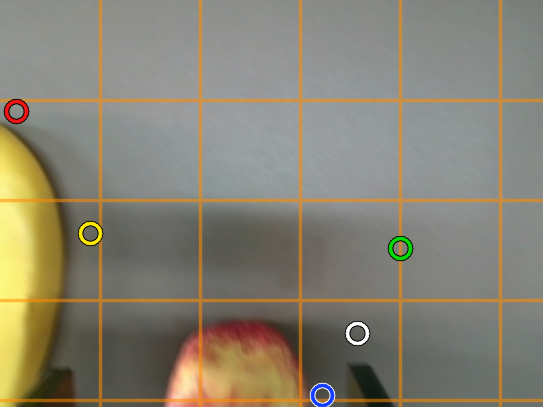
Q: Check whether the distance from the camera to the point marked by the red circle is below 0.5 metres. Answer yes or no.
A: Yes
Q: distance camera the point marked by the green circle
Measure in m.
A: 0.248 metres
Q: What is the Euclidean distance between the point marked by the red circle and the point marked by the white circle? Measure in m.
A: 0.220 metres
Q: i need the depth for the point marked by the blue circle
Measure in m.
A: 0.252 metres
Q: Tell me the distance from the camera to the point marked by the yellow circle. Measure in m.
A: 0.247 metres
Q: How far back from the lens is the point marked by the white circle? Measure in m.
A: 0.250 metres
